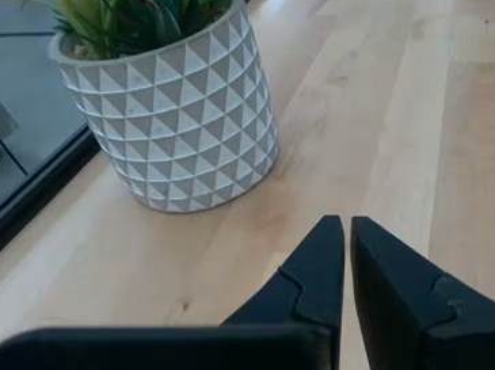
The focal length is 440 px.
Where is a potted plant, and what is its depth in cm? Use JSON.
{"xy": [156, 52], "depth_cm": 25.1}
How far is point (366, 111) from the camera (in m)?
0.395
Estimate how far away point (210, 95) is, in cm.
28.1
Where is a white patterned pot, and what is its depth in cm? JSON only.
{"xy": [174, 103], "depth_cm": 27.2}
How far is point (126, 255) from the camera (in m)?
0.308
